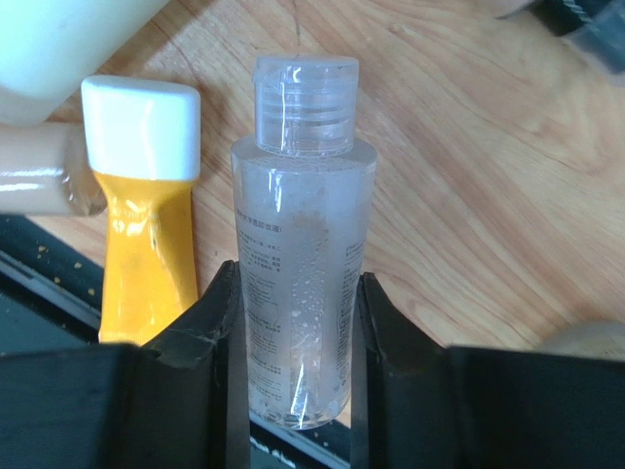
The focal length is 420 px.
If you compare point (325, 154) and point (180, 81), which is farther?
point (180, 81)

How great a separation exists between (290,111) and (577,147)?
0.402 ft

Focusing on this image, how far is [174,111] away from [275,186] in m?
0.05

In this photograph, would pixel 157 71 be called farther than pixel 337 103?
Yes

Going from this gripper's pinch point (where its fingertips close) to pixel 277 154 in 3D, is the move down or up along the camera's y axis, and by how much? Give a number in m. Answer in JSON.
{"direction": "up", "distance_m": 0.036}

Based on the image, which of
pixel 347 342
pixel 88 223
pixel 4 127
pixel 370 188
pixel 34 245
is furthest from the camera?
pixel 34 245

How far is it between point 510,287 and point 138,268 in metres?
0.15

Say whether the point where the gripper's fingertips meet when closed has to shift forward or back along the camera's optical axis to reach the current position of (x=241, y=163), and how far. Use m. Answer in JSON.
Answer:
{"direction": "back", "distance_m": 0.048}

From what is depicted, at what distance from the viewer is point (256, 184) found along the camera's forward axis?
101 mm

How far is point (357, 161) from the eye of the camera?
0.342 feet

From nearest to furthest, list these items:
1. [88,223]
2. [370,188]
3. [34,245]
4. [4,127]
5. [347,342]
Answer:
1. [347,342]
2. [370,188]
3. [4,127]
4. [88,223]
5. [34,245]

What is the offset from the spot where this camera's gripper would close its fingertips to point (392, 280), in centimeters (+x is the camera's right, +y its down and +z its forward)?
(3.6, 0.3, 3.3)

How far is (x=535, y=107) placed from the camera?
15.2 cm

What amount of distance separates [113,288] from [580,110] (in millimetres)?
184

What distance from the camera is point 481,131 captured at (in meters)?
0.16

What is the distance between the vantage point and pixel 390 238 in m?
0.17

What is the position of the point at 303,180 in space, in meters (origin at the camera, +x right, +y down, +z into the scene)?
(-0.002, -0.013, 0.097)

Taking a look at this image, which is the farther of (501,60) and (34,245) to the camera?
(34,245)

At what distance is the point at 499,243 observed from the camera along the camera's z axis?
176mm

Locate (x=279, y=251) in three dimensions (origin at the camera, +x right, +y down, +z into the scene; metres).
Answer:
(-0.008, 0.004, 0.106)

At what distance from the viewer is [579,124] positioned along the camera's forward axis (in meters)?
0.15

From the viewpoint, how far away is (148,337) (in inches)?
6.39

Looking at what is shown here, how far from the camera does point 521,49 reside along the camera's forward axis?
144 mm

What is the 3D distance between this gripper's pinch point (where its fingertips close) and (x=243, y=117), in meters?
0.06

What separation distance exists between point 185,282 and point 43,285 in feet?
0.27

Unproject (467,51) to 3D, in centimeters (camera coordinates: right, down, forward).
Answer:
(5.3, -6.3, 14.4)

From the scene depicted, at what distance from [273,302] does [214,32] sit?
9.3cm
